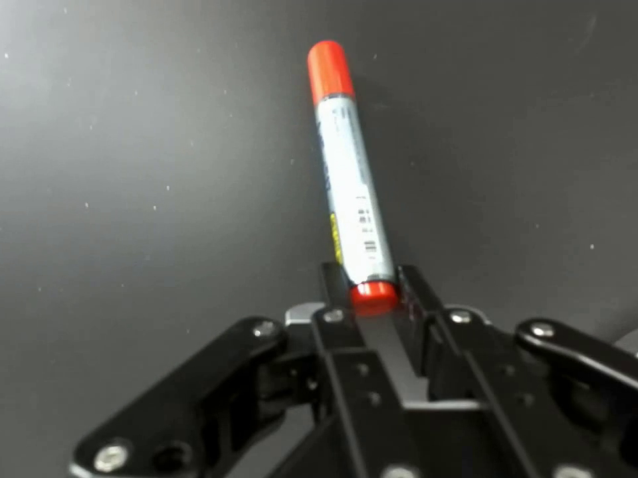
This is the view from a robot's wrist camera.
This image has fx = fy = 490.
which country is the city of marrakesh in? morocco
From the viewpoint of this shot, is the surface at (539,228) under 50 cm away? yes
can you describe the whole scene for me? a black mechanical gripper with visible screws reaches in from the bottom of the view. a red and silvery-white marker lies between its fingertips and points away from it. the surface behind is dark and plain, with a few tiny light specks on it.
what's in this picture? a black robot gripper is at one end of a marker with a red cap and a silvery-white body, over a dark surface.
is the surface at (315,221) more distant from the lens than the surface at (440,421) yes
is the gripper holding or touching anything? its fingers are around the red end of a marker.
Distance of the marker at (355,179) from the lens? 17.9 cm
